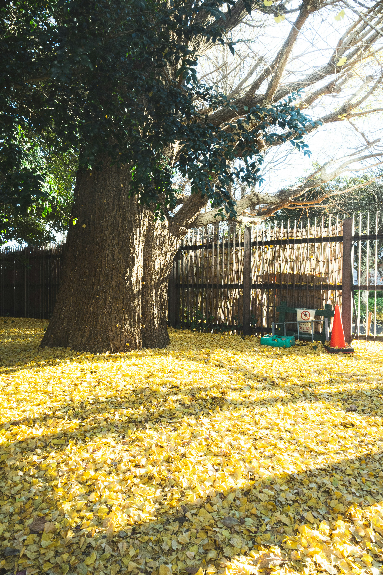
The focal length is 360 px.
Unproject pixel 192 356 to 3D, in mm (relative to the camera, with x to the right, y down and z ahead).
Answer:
(18, 1064, 5570)

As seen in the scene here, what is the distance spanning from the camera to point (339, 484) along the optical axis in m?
2.25

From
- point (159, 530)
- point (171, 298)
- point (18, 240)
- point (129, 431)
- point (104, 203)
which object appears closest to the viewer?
point (159, 530)

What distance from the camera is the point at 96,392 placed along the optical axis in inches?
147

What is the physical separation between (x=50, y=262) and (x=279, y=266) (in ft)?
23.5

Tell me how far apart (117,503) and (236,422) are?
137cm

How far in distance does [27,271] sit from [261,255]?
8.01 m

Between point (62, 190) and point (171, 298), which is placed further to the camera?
point (171, 298)

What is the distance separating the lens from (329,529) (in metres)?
1.85

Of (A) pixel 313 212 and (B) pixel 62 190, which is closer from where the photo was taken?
(B) pixel 62 190

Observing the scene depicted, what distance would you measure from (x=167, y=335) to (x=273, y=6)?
570cm

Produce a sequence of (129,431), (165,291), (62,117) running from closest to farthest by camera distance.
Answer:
1. (129,431)
2. (62,117)
3. (165,291)

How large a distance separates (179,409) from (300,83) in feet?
21.0

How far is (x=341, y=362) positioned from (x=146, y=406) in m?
3.52

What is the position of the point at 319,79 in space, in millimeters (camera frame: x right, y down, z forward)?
(2385, -3875, 6715)

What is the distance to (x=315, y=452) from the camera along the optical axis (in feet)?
8.66

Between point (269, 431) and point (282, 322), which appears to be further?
point (282, 322)

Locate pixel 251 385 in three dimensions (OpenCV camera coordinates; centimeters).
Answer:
(69, 114, 417)

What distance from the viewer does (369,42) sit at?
6.16m

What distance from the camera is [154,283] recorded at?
20.7 feet

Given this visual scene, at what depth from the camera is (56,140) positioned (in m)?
5.26

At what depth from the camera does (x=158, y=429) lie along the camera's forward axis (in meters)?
2.94

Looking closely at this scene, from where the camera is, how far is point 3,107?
13.4 ft
